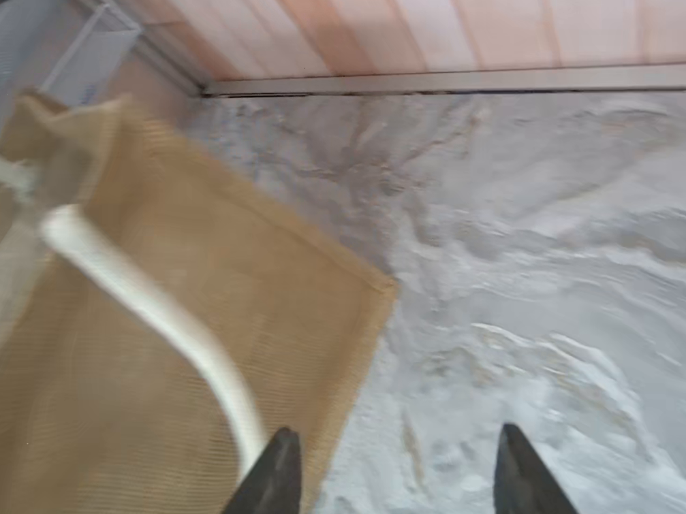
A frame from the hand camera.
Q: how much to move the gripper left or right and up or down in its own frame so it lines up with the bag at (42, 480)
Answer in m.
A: 0.162 metres to the left, then 0.112 metres down
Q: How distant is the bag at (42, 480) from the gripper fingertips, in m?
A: 0.208 metres
